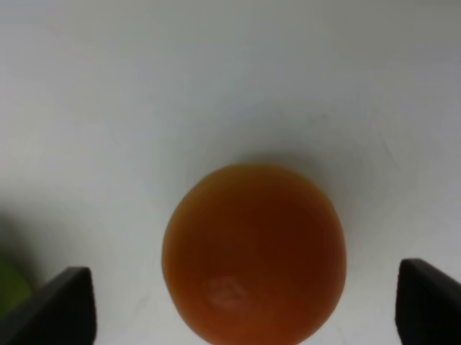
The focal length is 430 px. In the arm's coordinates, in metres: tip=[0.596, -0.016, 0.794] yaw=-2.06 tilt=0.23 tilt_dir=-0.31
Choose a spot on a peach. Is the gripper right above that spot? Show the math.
Peach: at (253, 251)
Going straight down, the gripper lands at: (247, 259)
Offset right in the picture ≈ 0.002 m
Offset up in the picture ≈ 0.002 m
Picture right, in the arm's axes = (cos(yaw), sin(yaw)) = (cos(-2.06), sin(-2.06)) = (-0.470, -0.883)
Picture up, in the arm's axes = (-sin(yaw), cos(yaw)) = (0.883, -0.470)
Move = offset right × picture right + offset up × picture up = 0.002 × (-0.470, -0.883) + 0.002 × (0.883, -0.470) = (0.001, -0.003) m
New position = tip + move = (0.596, -0.016) + (0.001, -0.003) = (0.597, -0.019) m
Length of the move = √(0.001² + (-0.003)²) = 0.003 m
Lined up (within 0.02 m)? 0.003 < 0.02, so yes
